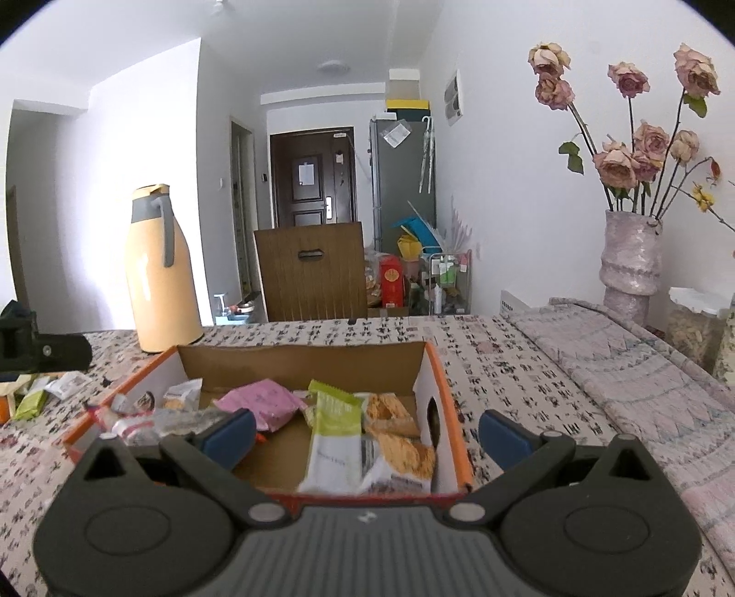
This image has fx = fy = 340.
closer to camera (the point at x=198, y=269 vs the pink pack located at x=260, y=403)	The pink pack located at x=260, y=403
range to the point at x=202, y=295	2.70 metres
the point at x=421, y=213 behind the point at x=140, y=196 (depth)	2.46 metres
